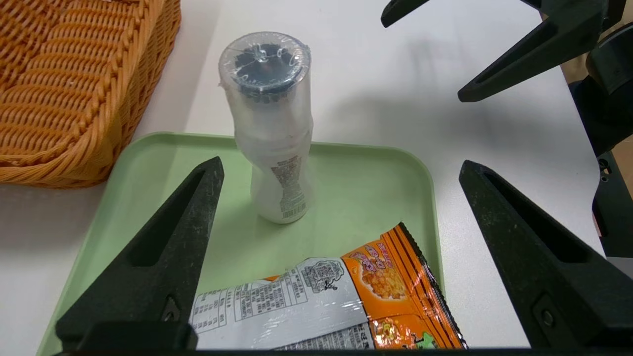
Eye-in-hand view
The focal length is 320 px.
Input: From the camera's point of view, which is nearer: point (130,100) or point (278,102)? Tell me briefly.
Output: Point (278,102), I think.
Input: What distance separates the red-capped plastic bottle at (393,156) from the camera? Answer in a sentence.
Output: This image doesn't seem to have a red-capped plastic bottle in it.
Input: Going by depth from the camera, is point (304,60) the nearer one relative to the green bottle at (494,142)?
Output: I can't see the green bottle here.
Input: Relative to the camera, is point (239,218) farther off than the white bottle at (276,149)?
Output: Yes
